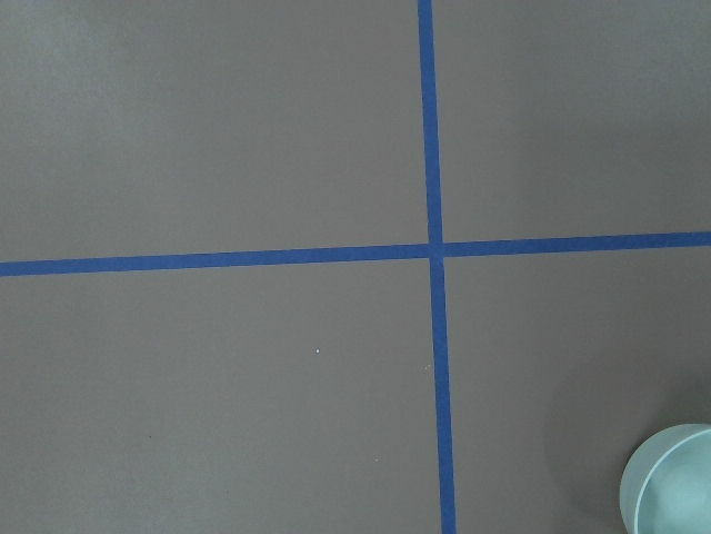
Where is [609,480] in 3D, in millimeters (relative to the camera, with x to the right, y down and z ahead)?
(178, 148, 361)

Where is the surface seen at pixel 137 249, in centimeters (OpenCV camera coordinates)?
(-15.8, -1.4, 37.3)

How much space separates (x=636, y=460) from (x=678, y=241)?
0.501 ft

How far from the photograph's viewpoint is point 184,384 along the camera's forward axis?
1.219 feet

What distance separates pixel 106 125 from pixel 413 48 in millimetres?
229

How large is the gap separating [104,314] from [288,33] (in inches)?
9.51

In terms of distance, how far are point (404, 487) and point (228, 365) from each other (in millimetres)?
153

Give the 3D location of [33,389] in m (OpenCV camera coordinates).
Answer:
(-0.235, 0.088, 0.375)

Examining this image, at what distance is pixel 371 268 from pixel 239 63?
175 millimetres

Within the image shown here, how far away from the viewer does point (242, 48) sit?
1.217 ft

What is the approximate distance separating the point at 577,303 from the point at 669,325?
2.59 inches

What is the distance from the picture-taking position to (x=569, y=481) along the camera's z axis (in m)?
0.362

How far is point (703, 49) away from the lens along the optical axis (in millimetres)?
360

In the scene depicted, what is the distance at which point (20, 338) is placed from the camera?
1.233ft

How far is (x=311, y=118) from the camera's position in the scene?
1.211 ft

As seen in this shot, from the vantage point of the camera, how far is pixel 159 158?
37.3 cm

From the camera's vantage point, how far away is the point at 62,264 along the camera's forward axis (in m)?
0.375

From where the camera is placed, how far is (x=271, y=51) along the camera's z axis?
14.57 inches
